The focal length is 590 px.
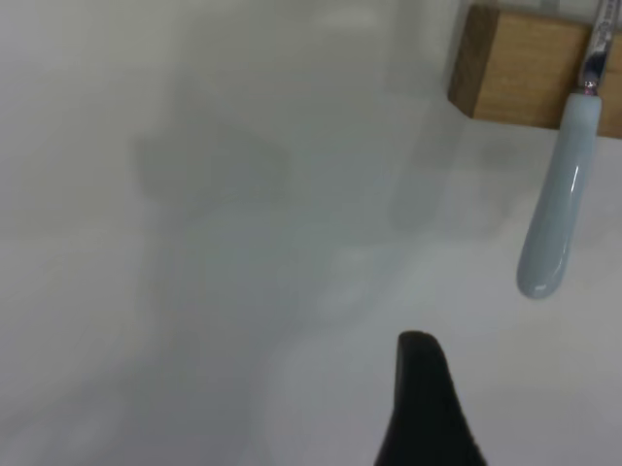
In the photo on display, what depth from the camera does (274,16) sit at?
189 millimetres

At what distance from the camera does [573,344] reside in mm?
241

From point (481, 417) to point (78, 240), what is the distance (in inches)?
6.91

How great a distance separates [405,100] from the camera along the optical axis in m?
0.200

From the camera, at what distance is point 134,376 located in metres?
0.235

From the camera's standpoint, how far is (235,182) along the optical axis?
0.207 m

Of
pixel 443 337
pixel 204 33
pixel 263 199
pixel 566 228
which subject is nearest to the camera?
pixel 566 228

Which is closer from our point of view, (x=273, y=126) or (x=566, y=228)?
(x=566, y=228)

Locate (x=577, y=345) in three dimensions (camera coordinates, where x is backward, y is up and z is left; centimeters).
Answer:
(-24.1, -4.2, -10.4)

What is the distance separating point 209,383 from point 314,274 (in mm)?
63

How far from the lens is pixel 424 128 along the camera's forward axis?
0.670 ft

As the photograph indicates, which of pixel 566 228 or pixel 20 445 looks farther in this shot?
pixel 20 445

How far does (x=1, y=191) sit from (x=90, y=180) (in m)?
0.030

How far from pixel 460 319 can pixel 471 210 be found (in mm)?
46

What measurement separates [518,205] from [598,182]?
2.9 cm

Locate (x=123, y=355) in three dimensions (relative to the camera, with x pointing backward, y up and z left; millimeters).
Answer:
(-231, -45, 75)

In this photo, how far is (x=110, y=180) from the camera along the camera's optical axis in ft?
0.672

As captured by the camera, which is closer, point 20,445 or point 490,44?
point 490,44

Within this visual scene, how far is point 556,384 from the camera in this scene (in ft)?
0.813

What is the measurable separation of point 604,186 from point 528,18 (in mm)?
82

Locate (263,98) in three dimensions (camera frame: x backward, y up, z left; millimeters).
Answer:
(-198, 47, 18)

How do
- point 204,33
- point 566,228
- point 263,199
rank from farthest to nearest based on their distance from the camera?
point 263,199 → point 204,33 → point 566,228

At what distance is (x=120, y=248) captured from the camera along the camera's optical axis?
0.703 ft
